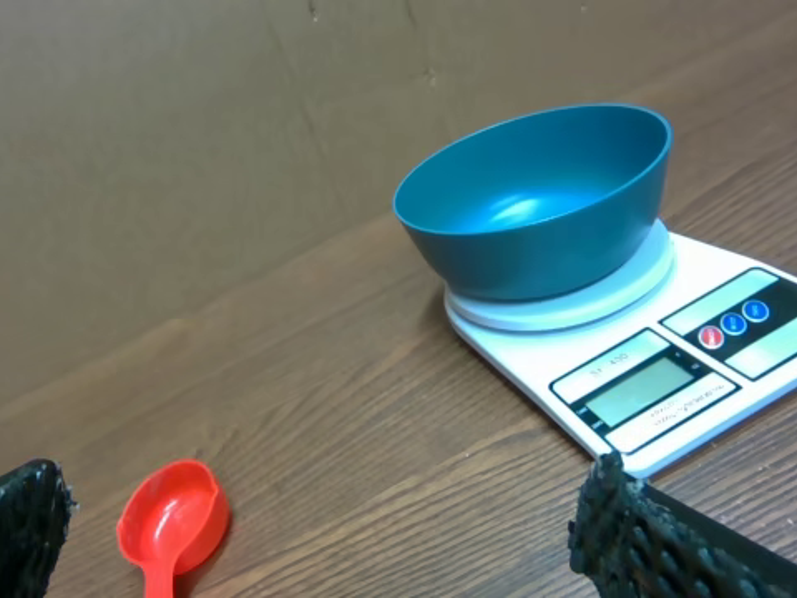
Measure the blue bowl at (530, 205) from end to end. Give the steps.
Actual span ≈ 13.6 cm
Edges: (414, 241), (664, 170)
Apparent span = √((664 - 414)² + (241 - 170)²) = 260 px
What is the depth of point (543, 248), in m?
0.285
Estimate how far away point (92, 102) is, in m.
0.521
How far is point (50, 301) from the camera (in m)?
0.581
